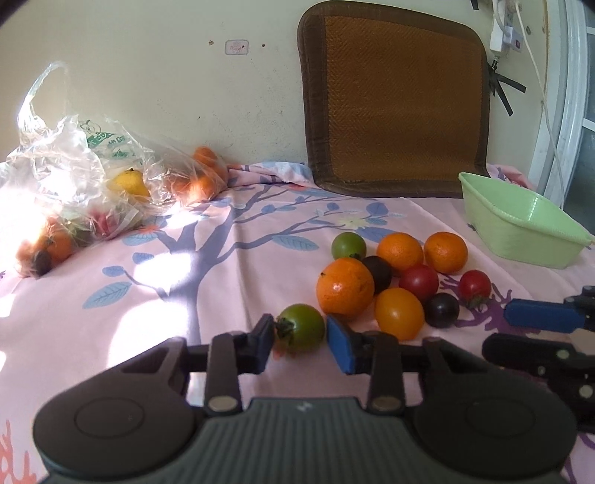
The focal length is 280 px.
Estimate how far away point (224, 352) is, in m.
0.09
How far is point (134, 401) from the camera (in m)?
0.05
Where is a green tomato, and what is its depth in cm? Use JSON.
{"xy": [301, 328], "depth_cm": 13.8}
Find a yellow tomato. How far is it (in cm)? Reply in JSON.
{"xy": [399, 314], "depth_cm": 15.3}
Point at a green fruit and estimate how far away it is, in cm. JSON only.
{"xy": [349, 245], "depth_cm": 21.1}
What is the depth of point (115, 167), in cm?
26.7
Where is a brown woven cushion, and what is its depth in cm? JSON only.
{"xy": [394, 97], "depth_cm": 38.1}
